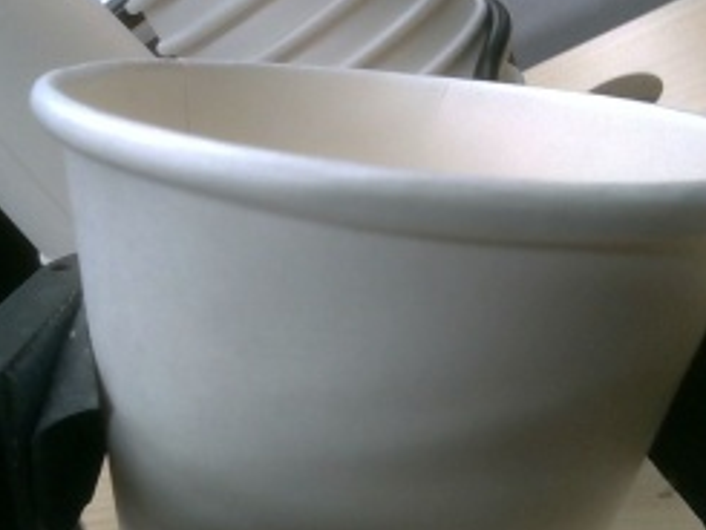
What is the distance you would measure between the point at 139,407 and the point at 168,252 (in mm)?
21

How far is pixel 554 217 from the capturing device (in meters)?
0.045

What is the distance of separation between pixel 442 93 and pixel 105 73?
5.9 centimetres

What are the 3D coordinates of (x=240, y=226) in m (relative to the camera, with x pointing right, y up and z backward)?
(-0.009, 0.003, -0.046)

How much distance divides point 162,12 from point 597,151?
115 millimetres

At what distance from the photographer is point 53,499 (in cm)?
6.5

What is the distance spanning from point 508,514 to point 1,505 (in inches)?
1.99

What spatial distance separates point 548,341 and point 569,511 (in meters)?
0.025

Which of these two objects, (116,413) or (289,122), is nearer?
(116,413)

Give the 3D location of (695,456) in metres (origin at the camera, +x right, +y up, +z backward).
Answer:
(0.041, -0.023, -0.080)

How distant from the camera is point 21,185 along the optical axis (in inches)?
7.47

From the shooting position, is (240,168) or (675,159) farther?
(675,159)

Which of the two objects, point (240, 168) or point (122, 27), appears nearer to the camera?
point (240, 168)

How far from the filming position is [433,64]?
159mm

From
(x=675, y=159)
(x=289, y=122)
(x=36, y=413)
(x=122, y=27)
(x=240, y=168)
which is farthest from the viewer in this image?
(x=122, y=27)

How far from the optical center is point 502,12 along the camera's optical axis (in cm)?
17.7

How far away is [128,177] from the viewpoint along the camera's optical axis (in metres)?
0.049

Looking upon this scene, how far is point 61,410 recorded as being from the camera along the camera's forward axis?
2.56 inches

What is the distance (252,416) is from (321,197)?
0.077ft

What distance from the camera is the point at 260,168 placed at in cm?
4.3

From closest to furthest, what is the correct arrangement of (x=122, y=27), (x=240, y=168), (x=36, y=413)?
1. (x=240, y=168)
2. (x=36, y=413)
3. (x=122, y=27)

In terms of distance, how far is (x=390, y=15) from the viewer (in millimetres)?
152

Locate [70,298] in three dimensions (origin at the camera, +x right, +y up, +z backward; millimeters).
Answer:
(-36, -4, -78)
